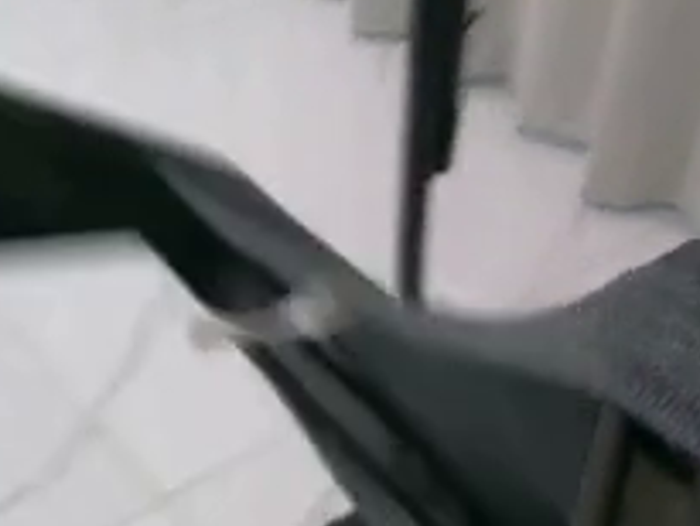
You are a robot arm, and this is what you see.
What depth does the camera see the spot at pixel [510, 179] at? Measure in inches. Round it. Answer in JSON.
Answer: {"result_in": 64}
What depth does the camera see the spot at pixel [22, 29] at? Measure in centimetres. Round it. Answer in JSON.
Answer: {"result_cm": 186}
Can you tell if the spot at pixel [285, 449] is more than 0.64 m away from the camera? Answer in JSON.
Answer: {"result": true}
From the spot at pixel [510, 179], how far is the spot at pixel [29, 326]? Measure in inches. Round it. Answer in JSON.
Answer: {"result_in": 26}
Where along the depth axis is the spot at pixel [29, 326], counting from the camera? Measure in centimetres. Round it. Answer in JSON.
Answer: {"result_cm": 139}
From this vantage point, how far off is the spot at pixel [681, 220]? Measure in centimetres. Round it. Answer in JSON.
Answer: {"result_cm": 154}
